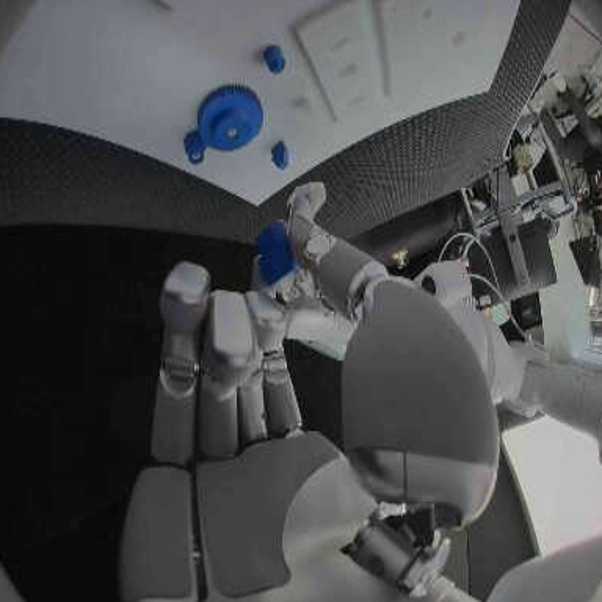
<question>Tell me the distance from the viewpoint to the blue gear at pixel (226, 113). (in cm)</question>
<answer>14.7 cm</answer>
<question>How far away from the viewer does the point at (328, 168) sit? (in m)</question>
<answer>0.308 m</answer>
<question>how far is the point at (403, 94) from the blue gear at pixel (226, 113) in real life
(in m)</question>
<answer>0.194 m</answer>
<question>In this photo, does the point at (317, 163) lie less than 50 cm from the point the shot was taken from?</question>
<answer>yep</answer>
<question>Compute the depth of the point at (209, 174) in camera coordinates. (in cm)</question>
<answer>22.8 cm</answer>
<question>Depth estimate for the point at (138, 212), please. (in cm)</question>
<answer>22.7 cm</answer>
